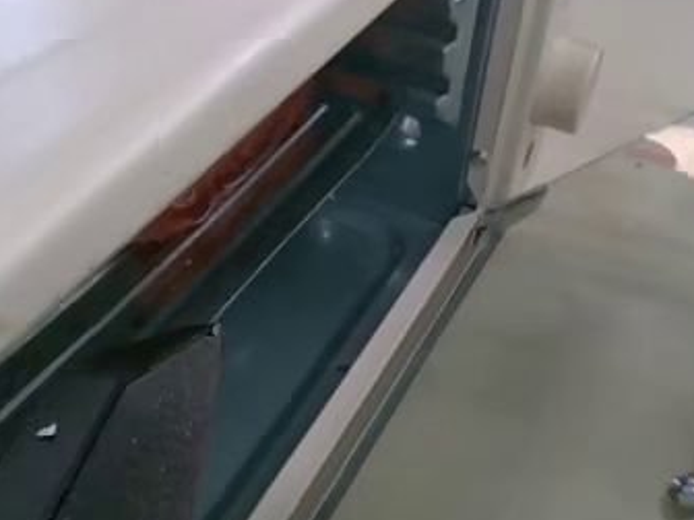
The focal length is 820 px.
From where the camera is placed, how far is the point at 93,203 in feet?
0.314

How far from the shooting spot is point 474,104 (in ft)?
0.994

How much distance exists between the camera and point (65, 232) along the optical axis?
0.093 meters

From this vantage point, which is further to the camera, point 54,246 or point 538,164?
point 538,164

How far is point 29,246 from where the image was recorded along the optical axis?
0.296 ft

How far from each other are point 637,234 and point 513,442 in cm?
13.8

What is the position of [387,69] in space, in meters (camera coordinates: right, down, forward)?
(0.015, -0.071, 0.305)

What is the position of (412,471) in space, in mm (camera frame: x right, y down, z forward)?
(22, 72, 276)

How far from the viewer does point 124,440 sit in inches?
3.06

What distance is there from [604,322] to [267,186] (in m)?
0.154

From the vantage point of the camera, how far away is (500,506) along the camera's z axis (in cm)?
26.8

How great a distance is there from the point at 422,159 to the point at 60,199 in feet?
0.785

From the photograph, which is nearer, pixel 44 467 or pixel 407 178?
pixel 44 467

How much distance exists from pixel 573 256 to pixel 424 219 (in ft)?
0.246

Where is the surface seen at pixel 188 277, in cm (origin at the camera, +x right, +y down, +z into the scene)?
(-4.5, 0.5, 24.1)

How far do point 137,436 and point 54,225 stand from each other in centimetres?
2.7

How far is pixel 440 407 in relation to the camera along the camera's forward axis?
0.297m

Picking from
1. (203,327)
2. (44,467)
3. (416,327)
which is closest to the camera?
(44,467)

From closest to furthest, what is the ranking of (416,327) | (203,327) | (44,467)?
(44,467), (203,327), (416,327)

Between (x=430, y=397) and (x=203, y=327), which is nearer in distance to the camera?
(x=203, y=327)

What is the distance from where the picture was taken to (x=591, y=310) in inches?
13.28

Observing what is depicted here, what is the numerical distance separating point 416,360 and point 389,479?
53mm

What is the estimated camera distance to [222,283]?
0.783 ft
